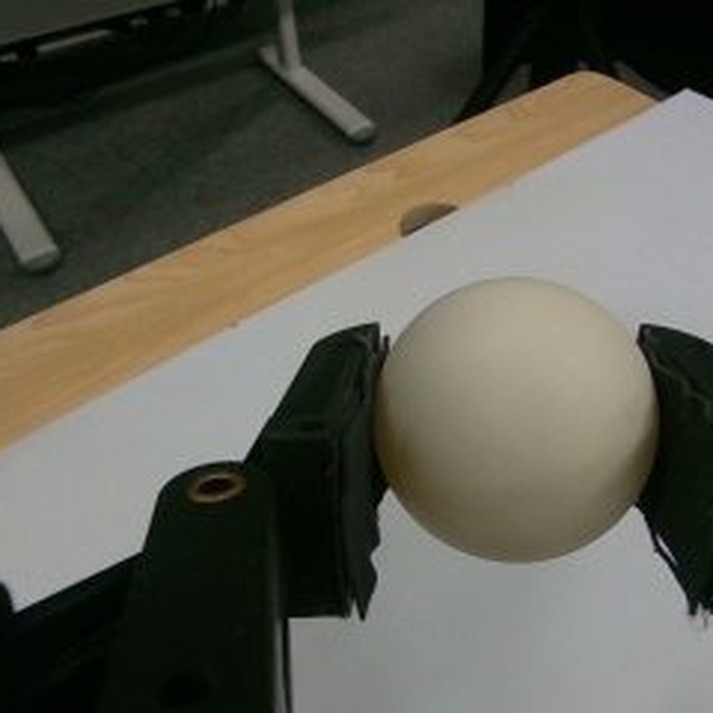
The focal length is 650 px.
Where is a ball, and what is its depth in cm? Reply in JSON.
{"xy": [515, 402], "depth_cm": 8.3}
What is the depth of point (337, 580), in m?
0.078
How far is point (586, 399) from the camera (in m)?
0.085
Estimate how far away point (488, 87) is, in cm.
142.3
